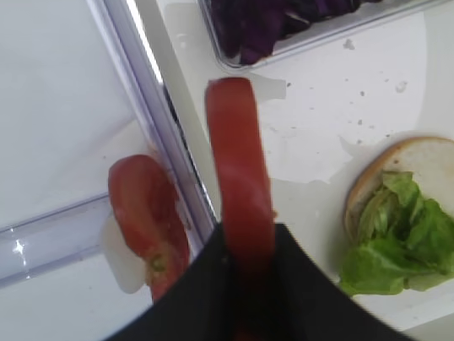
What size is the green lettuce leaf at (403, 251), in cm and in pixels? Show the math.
True span ~ 6.5 cm
Edges: (374, 293), (437, 204)
Span in pixels = sqrt((437 - 374)**2 + (293 - 204)**2) = 109 px
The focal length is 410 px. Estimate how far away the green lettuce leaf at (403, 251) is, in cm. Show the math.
Depth = focal length * true span / span in pixels = 410 * 6.5 / 109 = 24.4 cm
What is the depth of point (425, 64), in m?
0.238
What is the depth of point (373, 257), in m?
0.225
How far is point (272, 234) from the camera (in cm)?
10.0
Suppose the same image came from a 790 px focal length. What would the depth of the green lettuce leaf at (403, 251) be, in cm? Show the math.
Depth = focal length * true span / span in pixels = 790 * 6.5 / 109 = 47.1 cm
